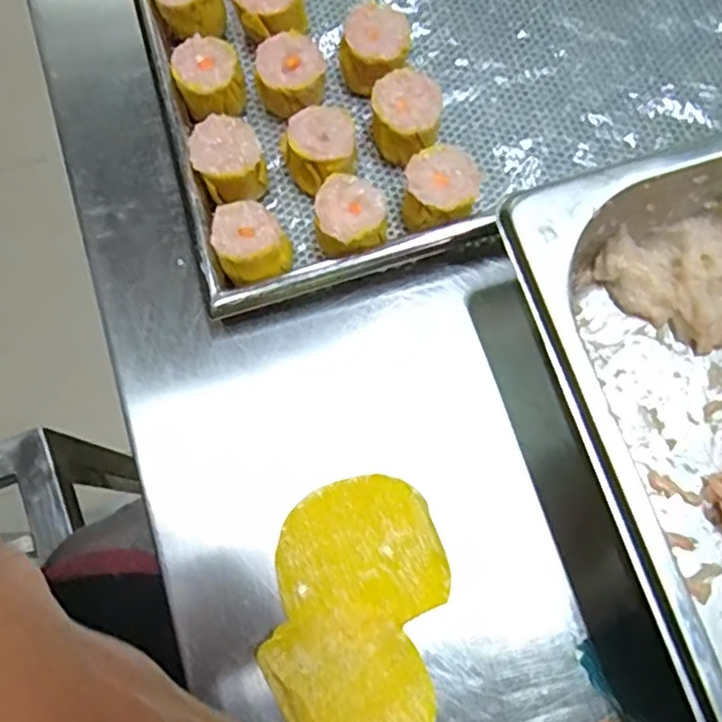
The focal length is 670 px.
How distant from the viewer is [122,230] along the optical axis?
358 mm

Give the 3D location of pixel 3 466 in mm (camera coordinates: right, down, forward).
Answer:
(-282, 83, 531)

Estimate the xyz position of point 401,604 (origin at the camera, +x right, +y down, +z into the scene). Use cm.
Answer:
(1.8, 11.0, 30.3)

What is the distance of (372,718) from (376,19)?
1.111ft

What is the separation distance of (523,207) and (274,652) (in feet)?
0.728

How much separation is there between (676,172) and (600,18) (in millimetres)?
148

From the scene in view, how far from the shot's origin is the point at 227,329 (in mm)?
341

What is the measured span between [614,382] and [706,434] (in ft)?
0.158

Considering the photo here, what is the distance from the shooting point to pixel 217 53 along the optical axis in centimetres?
34.5

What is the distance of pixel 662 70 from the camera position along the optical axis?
371 millimetres

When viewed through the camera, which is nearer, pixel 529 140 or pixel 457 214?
pixel 457 214

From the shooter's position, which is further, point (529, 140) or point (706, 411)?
point (529, 140)

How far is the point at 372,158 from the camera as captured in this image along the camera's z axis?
1.190ft

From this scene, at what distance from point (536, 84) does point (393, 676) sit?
31.4 centimetres

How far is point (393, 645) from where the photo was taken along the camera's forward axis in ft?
0.978

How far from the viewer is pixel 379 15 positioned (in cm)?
35.0

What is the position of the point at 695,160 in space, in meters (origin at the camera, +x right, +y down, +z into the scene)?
(0.143, -0.085, 0.286)

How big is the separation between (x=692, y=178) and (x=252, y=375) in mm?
228

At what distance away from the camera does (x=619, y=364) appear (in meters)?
0.330

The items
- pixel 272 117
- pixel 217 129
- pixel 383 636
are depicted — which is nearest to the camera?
pixel 383 636

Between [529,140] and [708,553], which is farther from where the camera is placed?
[529,140]

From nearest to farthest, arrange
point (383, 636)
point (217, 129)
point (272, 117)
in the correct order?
point (383, 636) < point (217, 129) < point (272, 117)

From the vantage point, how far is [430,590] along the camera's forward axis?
304 mm
